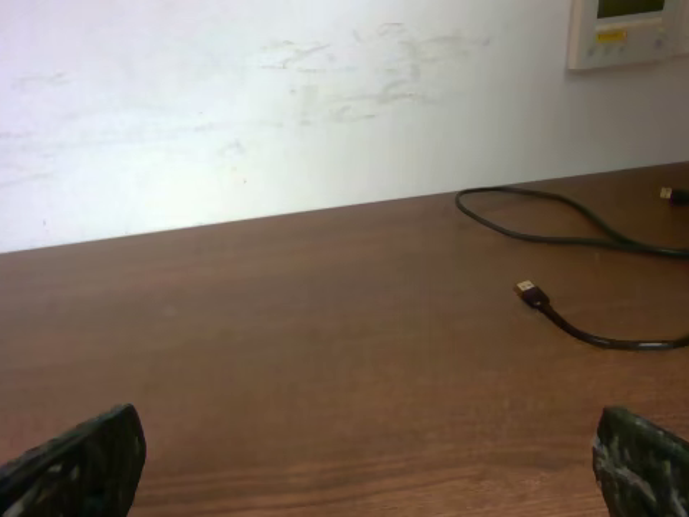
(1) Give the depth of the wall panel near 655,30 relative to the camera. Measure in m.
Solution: About 0.532 m.
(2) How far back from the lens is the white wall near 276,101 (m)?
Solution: It's 0.560 m away.
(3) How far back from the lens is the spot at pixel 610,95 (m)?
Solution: 0.579 m, roughly.
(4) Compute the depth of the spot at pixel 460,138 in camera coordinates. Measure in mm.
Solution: About 595 mm.
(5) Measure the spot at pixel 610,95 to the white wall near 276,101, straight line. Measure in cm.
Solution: 42.6 cm
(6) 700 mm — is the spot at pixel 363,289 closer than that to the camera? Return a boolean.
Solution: True
